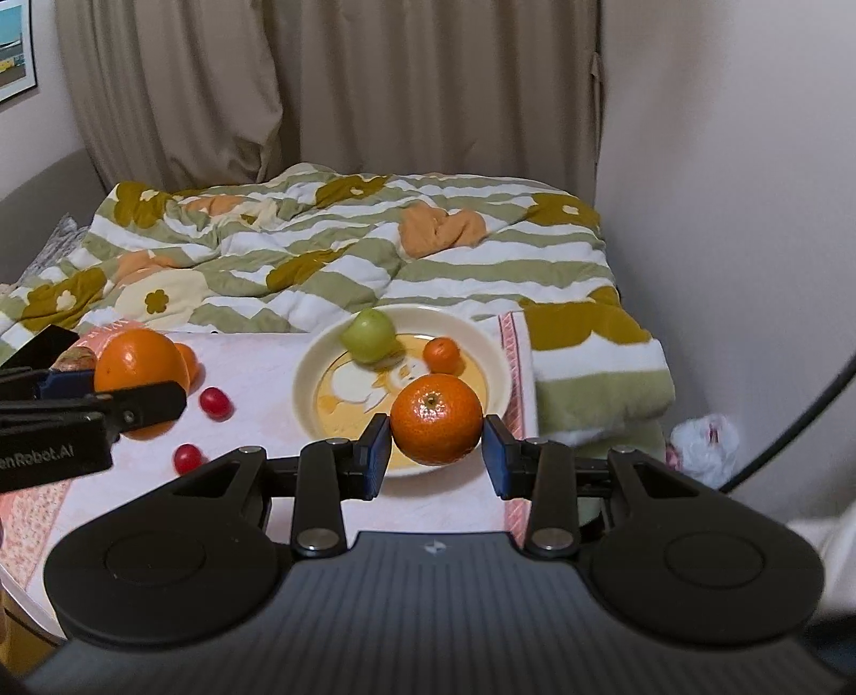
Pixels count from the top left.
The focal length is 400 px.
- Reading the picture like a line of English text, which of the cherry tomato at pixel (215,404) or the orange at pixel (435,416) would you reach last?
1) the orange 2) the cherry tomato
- 1
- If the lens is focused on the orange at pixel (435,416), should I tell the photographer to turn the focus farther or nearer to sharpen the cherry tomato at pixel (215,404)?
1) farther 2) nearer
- 1
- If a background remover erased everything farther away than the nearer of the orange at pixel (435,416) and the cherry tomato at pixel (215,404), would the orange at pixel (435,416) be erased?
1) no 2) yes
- 1
